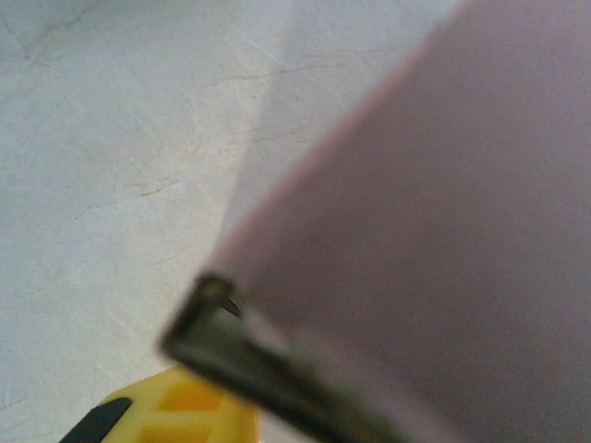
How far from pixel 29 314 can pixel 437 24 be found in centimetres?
24.8

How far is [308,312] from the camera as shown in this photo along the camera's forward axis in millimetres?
154

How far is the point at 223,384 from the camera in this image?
0.070m

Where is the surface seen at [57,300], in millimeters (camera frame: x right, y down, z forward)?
(-80, 27, 124)

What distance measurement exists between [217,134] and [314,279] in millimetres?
75

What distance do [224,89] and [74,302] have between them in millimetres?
106

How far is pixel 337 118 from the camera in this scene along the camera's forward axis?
176 millimetres

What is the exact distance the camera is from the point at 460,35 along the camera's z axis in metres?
0.212

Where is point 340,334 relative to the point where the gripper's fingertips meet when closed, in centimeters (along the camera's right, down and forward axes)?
(2.1, 1.2, 6.1)

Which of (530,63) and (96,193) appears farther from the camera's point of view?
(530,63)

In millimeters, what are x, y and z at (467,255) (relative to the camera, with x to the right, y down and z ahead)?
(86, 16, 174)

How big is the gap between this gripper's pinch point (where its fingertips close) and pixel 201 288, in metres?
0.059

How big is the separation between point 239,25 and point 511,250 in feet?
0.567

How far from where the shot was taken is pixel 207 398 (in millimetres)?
72

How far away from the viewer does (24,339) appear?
119mm

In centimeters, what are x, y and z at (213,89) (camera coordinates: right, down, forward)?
(-3.4, -5.9, 16.1)

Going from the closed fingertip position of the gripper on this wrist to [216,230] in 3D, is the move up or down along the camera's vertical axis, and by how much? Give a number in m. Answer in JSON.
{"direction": "up", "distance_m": 0.032}

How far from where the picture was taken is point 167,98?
153 millimetres

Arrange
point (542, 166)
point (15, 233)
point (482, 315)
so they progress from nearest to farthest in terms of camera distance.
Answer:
point (15, 233) < point (482, 315) < point (542, 166)

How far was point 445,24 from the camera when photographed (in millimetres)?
214

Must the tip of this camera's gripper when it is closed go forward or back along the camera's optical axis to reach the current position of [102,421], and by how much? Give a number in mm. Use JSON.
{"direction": "back", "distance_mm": 36}

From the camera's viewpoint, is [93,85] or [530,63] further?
[530,63]

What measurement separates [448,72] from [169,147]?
0.515ft

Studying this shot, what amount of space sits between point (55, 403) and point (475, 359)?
0.167 m

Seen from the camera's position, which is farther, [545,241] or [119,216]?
[545,241]

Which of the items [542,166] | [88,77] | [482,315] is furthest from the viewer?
[542,166]

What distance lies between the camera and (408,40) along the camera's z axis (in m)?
0.203
